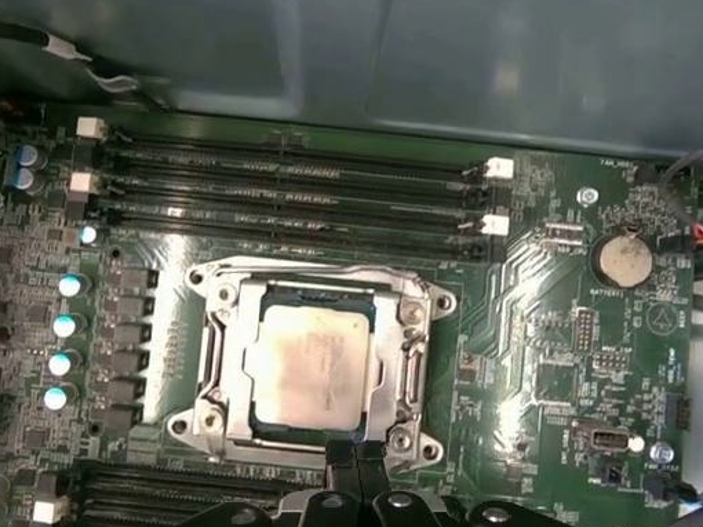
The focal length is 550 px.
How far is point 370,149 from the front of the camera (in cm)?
20.8

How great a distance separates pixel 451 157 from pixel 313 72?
2.70 inches

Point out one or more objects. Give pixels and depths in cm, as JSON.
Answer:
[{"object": "cpu", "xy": [314, 362], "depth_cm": 19.8}]

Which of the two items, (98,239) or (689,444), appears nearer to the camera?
(98,239)

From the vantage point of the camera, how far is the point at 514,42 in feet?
0.444

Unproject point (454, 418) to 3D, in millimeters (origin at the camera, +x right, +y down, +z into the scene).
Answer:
(38, 58, 208)

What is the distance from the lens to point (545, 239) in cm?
21.3

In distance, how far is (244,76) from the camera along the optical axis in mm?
179

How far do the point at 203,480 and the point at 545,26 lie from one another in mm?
183

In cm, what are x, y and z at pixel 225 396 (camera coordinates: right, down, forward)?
(-4.6, 4.9, 20.0)

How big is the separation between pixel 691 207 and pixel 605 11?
0.426ft

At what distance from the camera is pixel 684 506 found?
212 mm

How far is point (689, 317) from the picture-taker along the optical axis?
0.708ft

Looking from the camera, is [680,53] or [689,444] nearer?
[680,53]

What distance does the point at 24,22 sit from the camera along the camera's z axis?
149 mm

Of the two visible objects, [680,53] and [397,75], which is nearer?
[680,53]

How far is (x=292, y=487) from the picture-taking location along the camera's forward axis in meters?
0.202

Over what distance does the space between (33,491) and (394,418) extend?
0.137 meters
